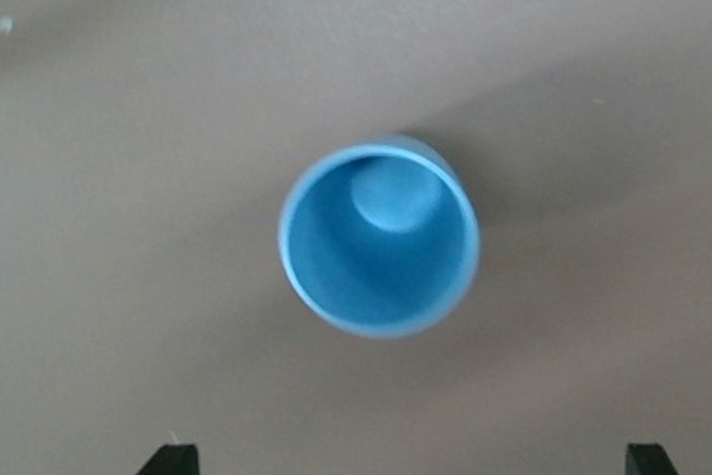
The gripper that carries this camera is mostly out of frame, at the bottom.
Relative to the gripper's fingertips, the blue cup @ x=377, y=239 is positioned 0.036 m to the left, 0.013 m up and 0.235 m forward.
